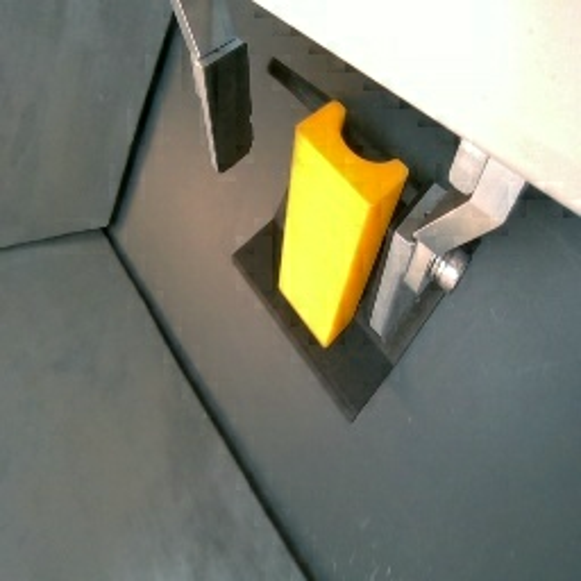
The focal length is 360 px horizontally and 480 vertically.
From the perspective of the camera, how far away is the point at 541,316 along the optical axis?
7.51 inches

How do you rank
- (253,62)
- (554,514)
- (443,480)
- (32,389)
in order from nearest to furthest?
(554,514)
(443,480)
(253,62)
(32,389)

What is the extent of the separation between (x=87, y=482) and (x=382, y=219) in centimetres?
29.9

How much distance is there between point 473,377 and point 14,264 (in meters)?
0.451

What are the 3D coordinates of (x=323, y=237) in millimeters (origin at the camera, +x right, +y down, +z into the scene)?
(20, -20, 181)

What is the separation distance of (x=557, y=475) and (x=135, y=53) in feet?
1.287

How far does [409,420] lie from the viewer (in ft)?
0.768

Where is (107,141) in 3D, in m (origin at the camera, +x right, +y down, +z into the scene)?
(-0.175, -0.111, 0.349)

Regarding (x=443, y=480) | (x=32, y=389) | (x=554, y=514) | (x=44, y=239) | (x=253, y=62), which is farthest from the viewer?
(x=44, y=239)

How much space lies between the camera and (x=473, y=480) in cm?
21.6

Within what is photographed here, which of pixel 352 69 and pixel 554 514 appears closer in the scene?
pixel 554 514

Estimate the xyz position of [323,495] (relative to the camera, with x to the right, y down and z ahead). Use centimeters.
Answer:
(3.1, 12.0, 27.5)

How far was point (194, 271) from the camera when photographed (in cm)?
33.3

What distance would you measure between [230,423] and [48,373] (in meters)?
0.183

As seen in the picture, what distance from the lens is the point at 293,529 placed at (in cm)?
29.4

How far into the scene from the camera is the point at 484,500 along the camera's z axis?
8.39 inches

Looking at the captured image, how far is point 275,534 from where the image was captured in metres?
0.287

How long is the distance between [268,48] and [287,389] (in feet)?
0.656

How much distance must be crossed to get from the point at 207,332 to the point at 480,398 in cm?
22.4

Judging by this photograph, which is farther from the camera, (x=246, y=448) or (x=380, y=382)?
(x=246, y=448)

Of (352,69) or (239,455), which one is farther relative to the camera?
(239,455)

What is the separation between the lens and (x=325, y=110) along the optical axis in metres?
0.170

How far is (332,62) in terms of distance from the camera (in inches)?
9.59
